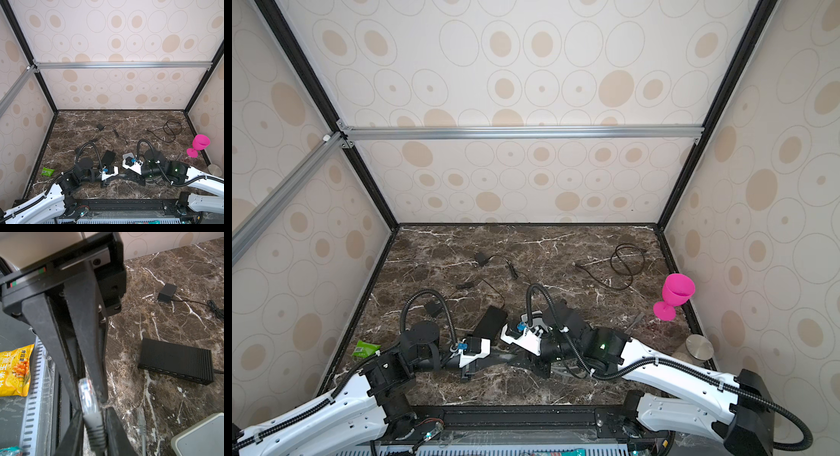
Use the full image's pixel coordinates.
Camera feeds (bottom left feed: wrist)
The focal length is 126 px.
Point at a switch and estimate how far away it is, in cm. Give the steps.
Location: (176, 361)
Edge pixels: (177, 377), (183, 345)
Apparent size = √((183 - 177)² + (377 - 345)²) = 33 px
Physical size ≈ 7.0 cm
Distance = focal length × physical size / apparent size = 126 × 7.0 / 33 = 26.7 cm
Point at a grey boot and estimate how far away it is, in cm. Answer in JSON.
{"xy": [95, 425], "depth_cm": 8.2}
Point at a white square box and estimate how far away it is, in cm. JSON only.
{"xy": [215, 435], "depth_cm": 20.5}
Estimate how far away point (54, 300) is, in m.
0.09
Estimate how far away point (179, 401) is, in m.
0.26
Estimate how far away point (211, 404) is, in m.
0.24
